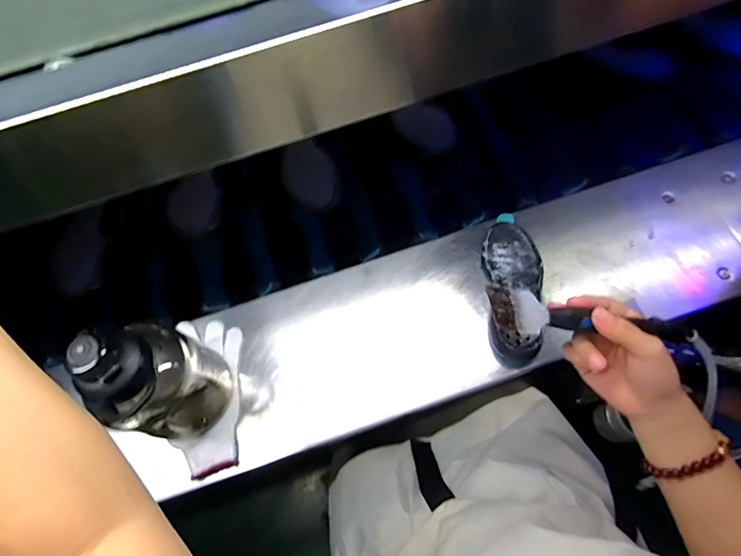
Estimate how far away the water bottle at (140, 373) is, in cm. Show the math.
Edge pixels: (65, 363), (234, 392)
Physical size across the line of sight: about 20.8 cm
Size in pixels = sqrt((234 - 65)^2 + (392 - 363)^2) = 171 px
Focal length: about 430 px
Distance = focal length * physical size / size in pixels = 430 * 20.8 / 171 = 52.3 cm
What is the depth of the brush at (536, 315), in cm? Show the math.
Edge pixels: (485, 292), (691, 338)
Physical size across the line of sight: about 17.4 cm
Size in pixels = sqrt((691 - 485)^2 + (338 - 292)^2) = 211 px
Distance = focal length * physical size / size in pixels = 430 * 17.4 / 211 = 35.5 cm
